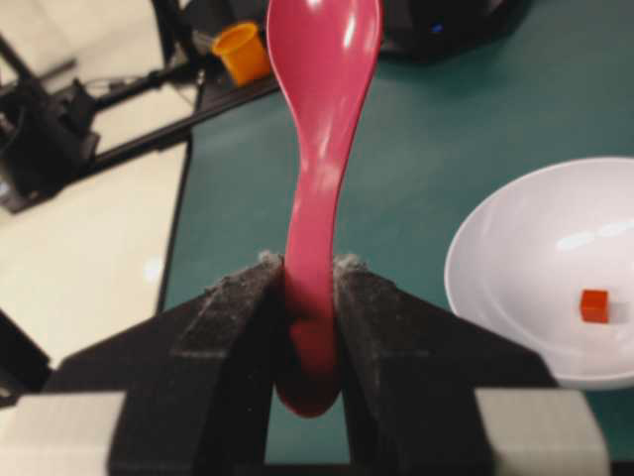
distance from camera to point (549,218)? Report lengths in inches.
~16.1 inches
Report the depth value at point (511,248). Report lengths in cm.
~40.9 centimeters
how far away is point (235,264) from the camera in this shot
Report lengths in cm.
~57.1 centimeters
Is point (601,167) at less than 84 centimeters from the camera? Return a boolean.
True
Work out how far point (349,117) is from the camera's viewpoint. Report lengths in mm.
~166 millimeters
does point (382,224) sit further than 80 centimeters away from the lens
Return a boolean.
False
